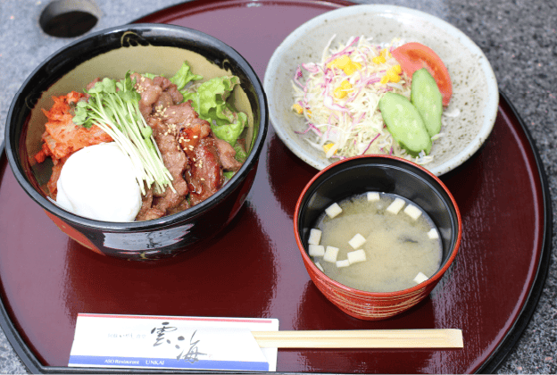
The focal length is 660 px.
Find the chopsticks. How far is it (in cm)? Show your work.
Pixel: (362, 338)
Endpoints: (255, 338), (461, 338)
Size in pixels = 461 - 255 = 206 px
Real size ≈ 12.2 cm
Depth = focal length × real size / size in pixels = 660 × 12.2 / 206 = 39.1 cm
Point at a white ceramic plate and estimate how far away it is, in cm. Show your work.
Pixel: (383, 30)
Endpoints: (270, 59), (497, 93)
Size in pixels = √((497 - 270)² + (93 - 59)²) = 230 px
Real size ≈ 17.0 cm
Depth = focal length × real size / size in pixels = 660 × 17.0 / 230 = 48.8 cm
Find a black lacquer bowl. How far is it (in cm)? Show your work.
Pixel: (116, 65)
Endpoints: (36, 69), (243, 201)
Size in pixels = √((243 - 36)² + (201 - 69)²) = 246 px
Real size ≈ 15.5 cm
Depth = focal length × real size / size in pixels = 660 × 15.5 / 246 = 41.6 cm
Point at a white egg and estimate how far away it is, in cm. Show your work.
Pixel: (100, 184)
Endpoints: (63, 166), (140, 205)
Size in pixels = √((140 - 63)² + (205 - 166)²) = 86 px
Real size ≈ 5.2 cm
Depth = focal length × real size / size in pixels = 660 × 5.2 / 86 = 39.9 cm
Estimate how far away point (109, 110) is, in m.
0.43
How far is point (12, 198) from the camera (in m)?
0.46
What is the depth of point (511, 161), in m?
0.46
